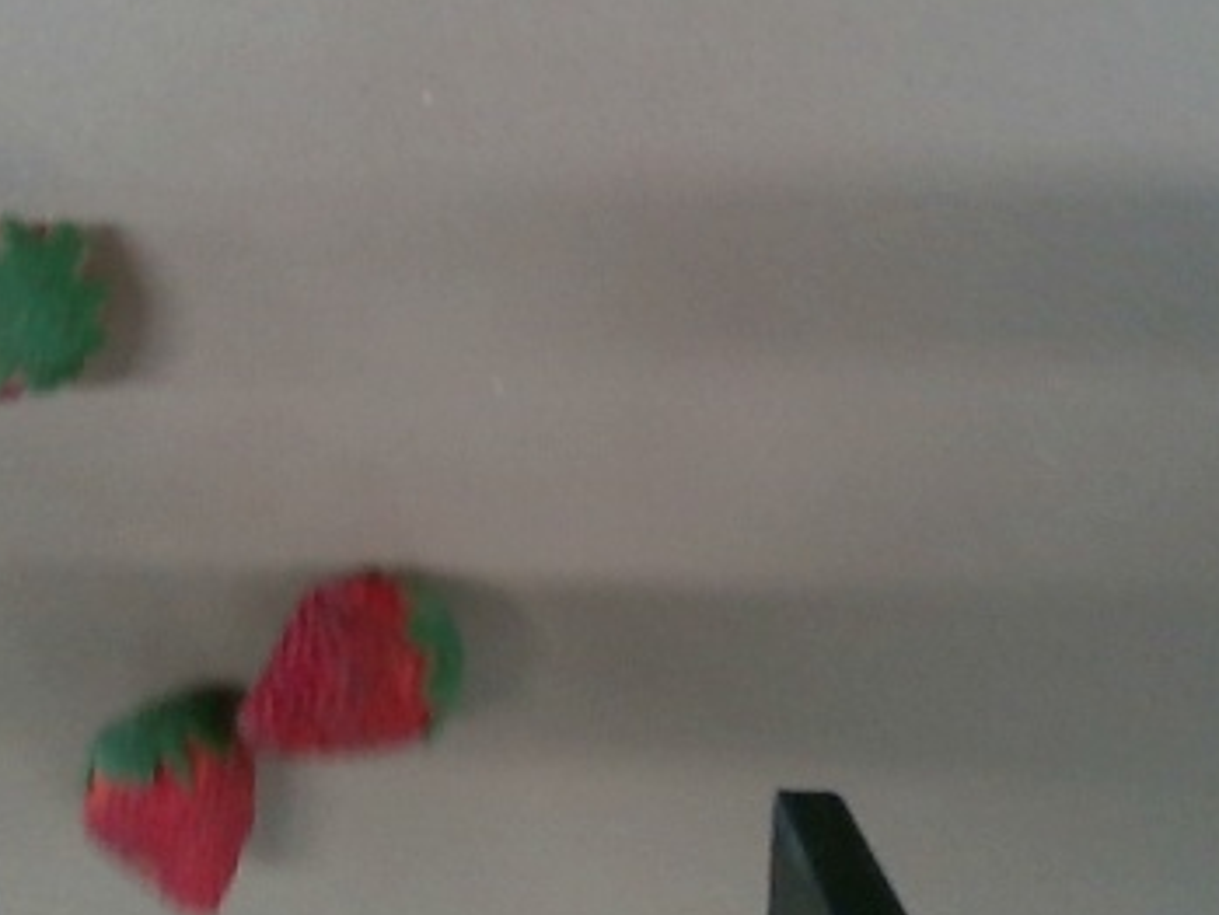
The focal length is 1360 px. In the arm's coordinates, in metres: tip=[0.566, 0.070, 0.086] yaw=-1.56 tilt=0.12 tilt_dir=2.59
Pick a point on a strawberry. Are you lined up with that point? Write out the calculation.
Strawberry: pixel (361, 672)
Spot straight below the gripper: (450, 548)
Error right in the image: about -0.014 m
Error up in the image: about -0.015 m
Image right, in the arm's axes = (cos(yaw), sin(yaw)) = (cos(-1.56), sin(-1.56)) = (0.011, -1.000)
Image up, in the arm's axes = (-sin(yaw), cos(yaw)) = (1.000, 0.011)
Move = error right * image right + error up * image up = -0.014 * (0.011, -1.000) + (-0.015) * (1.000, 0.011) = (-0.015, 0.014) m
New position = tip + move = (0.566, 0.070) + (-0.015, 0.014) = (0.551, 0.084) m
Length of the move = sqrt((-0.015)^2 + 0.014^2) = 0.021 m
Lined up (within 0.02 m)? 0.021 >= 0.02, so no
